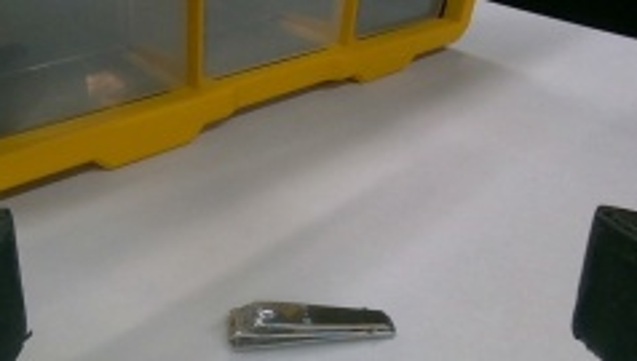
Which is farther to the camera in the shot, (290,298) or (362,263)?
(362,263)

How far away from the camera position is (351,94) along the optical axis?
0.38 meters

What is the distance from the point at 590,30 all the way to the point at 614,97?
0.525ft

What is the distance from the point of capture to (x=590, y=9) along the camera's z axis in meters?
1.16

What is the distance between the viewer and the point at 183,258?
0.738ft

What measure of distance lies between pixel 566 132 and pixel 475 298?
0.18m

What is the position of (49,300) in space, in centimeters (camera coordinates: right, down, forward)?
(-9.5, 4.3, 19.4)

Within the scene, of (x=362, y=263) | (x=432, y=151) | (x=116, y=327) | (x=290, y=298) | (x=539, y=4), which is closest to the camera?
(x=116, y=327)

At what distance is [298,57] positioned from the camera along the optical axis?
1.173 feet

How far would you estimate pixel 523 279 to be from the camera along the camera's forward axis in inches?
9.69

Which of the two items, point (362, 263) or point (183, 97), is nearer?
point (362, 263)

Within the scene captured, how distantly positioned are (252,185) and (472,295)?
10.8 cm

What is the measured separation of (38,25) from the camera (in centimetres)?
22.9

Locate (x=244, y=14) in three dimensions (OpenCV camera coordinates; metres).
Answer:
(-0.041, -0.090, 0.314)

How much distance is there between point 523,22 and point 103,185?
1.450 ft

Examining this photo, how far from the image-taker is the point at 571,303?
0.24 meters

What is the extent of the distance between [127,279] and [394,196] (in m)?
0.13

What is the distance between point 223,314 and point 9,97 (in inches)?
5.13

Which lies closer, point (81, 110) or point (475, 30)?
point (81, 110)

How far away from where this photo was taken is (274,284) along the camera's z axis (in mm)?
221

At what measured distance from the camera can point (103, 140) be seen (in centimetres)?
25.8

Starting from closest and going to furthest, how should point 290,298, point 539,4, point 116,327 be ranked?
point 116,327 < point 290,298 < point 539,4

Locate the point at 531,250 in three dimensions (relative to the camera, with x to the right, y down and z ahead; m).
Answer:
(0.090, 0.030, 0.264)
